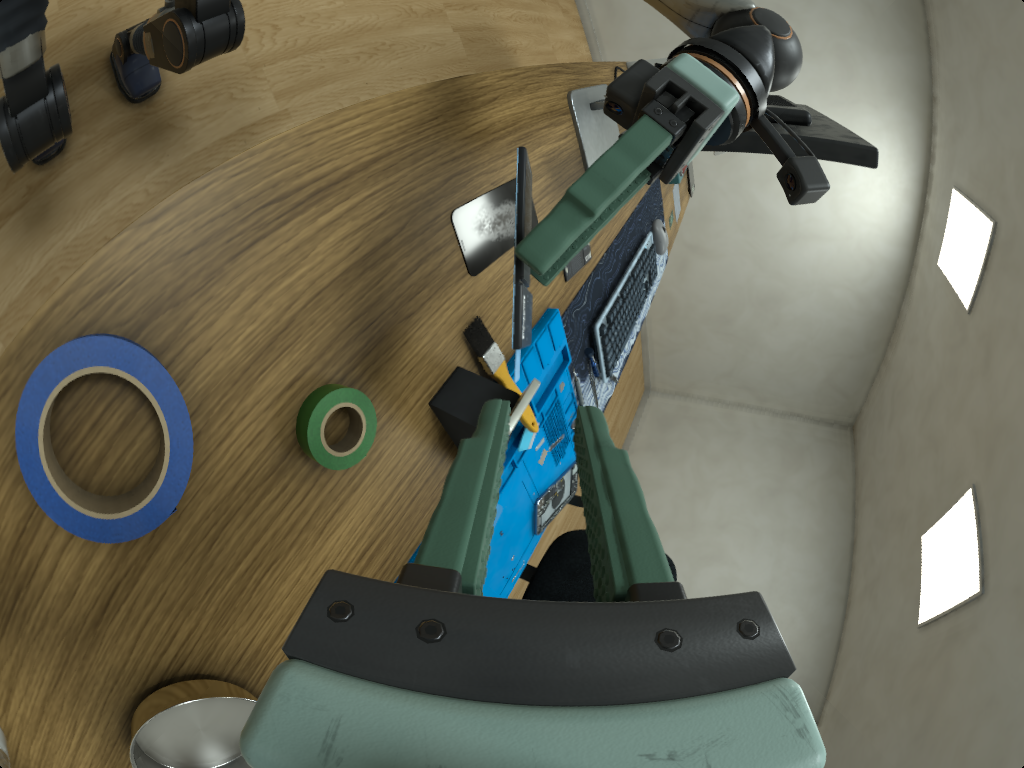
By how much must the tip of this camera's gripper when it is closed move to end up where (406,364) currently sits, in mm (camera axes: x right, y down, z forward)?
(-106, -33, 162)

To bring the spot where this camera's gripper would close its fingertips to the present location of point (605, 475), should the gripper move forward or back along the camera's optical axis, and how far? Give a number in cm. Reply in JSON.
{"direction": "back", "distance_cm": 5.6}

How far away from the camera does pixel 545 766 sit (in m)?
0.029

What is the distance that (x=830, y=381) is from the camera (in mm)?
2933

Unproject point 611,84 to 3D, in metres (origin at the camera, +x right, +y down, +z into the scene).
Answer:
(0.055, -0.166, 0.164)

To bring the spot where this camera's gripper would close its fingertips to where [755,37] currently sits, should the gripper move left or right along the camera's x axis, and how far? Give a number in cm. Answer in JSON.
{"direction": "right", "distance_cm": 13.1}

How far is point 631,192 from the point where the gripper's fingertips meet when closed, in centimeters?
14.9

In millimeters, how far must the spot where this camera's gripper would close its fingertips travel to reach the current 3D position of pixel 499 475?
54

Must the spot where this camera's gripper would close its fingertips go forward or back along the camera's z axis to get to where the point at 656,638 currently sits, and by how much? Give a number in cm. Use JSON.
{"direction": "back", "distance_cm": 11.9}

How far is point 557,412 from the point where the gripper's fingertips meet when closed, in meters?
0.438

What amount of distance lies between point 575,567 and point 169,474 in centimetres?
122.2

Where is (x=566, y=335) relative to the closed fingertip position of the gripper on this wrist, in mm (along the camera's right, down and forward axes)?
(71, -90, 418)

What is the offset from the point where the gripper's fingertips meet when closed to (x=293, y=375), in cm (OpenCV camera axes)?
(-16.5, -2.2, 7.1)

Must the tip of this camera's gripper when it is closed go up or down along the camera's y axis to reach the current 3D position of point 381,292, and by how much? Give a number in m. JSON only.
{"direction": "up", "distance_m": 0.090}

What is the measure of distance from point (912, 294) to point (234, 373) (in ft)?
12.459

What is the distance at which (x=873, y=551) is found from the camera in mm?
1863

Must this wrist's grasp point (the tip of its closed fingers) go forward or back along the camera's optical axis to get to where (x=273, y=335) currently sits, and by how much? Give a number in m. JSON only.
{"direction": "forward", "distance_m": 0.054}

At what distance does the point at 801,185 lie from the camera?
0.155m

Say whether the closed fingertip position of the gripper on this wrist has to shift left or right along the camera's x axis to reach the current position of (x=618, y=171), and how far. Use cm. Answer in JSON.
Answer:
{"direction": "right", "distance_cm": 3.6}

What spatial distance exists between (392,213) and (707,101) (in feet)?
0.801
